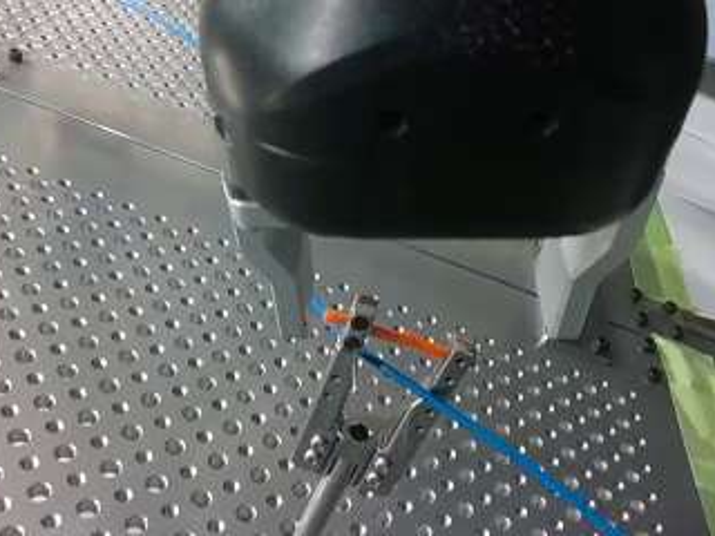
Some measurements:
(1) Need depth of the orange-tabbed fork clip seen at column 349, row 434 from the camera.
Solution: About 191 mm.
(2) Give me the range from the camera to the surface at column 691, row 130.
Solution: About 916 mm.
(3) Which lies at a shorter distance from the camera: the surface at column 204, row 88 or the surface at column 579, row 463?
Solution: The surface at column 579, row 463.
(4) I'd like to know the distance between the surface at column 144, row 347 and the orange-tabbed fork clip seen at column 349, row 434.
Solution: About 185 mm.
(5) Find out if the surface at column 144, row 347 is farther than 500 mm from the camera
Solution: Nope.
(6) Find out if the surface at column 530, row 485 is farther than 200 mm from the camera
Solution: Yep.
